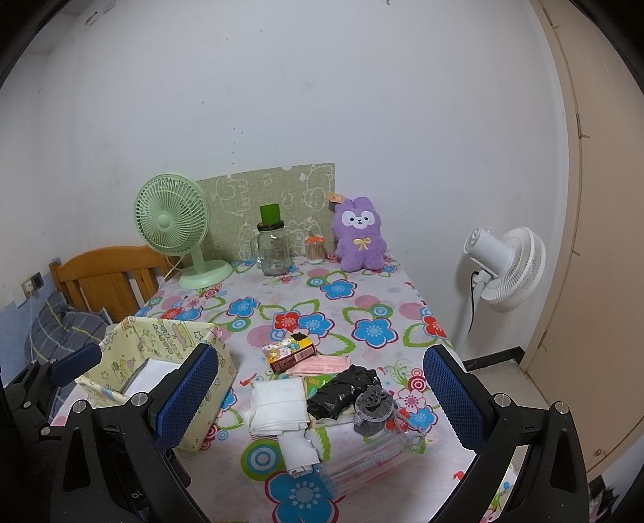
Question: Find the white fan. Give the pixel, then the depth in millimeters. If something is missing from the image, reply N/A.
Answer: <503, 270>, 602mm

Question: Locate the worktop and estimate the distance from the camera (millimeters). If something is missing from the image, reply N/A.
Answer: <362, 314>, 469mm

